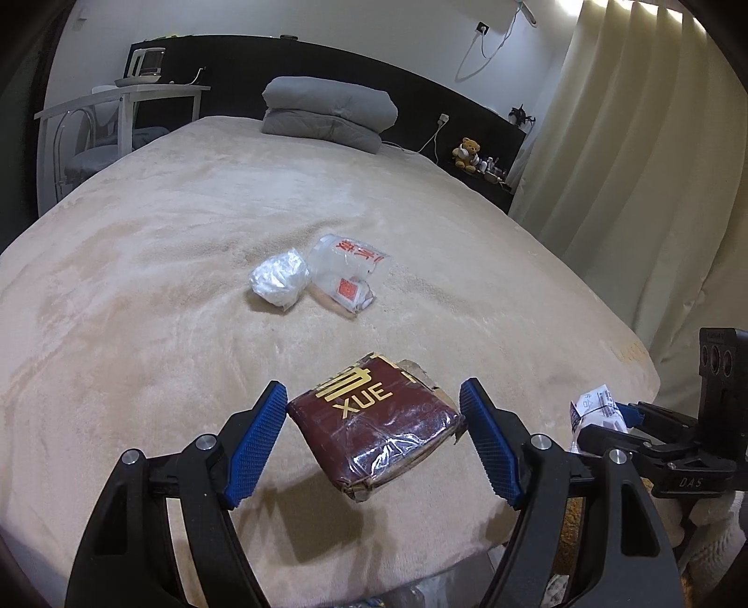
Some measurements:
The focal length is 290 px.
Operator: Pushing a blind up over this picture from the bottom, which disappears first: the dark red wrapper or the crumpled white plastic wad?
1. the dark red wrapper
2. the crumpled white plastic wad
Robot: 1
Operator: Sorting items by how far they are from the camera, closest first, does the crumpled white plastic wad come after the dark red wrapper?
1. no
2. yes
Robot: 2
